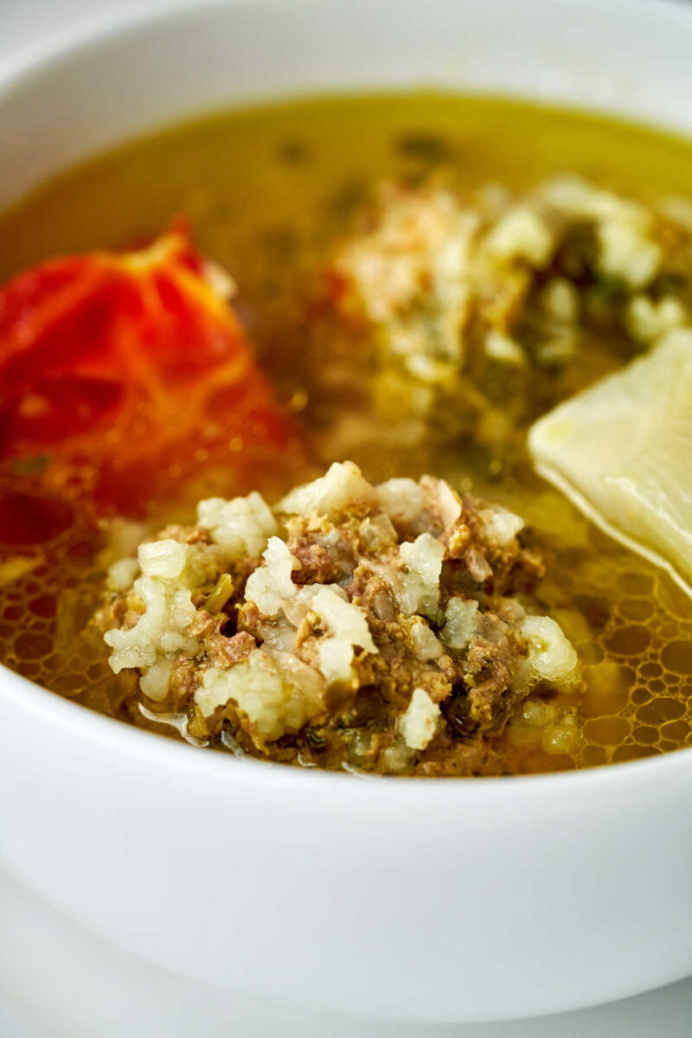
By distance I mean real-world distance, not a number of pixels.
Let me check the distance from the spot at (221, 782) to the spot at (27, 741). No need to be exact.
Somewhere around 2 cm.
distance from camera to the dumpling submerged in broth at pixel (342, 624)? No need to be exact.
Estimated at 18 cm.
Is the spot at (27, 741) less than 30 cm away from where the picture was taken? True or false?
True
